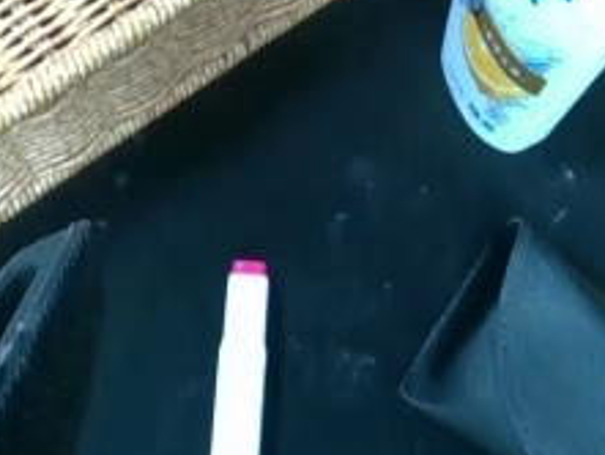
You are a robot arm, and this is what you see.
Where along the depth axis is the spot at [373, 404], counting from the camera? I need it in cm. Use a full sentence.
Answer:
The camera is separated from the spot at [373, 404] by 30.2 cm.
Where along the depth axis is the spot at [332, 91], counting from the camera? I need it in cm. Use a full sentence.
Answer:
The camera is separated from the spot at [332, 91] by 33.1 cm.
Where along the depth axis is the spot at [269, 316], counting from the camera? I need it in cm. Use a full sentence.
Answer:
The camera is separated from the spot at [269, 316] by 30.9 cm.
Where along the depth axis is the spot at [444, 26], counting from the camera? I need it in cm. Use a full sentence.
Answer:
The camera is separated from the spot at [444, 26] by 33.9 cm.
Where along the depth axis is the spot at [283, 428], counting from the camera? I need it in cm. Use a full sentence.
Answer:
The camera is separated from the spot at [283, 428] by 30.0 cm.
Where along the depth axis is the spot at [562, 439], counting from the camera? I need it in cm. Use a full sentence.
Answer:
The camera is separated from the spot at [562, 439] by 27.0 cm.
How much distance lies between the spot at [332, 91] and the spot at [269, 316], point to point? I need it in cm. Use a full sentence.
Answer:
The segment joining the spot at [332, 91] and the spot at [269, 316] has a length of 8.7 cm.
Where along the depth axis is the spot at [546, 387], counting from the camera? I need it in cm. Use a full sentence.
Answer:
Measured from the camera, the spot at [546, 387] is 27.2 cm away.
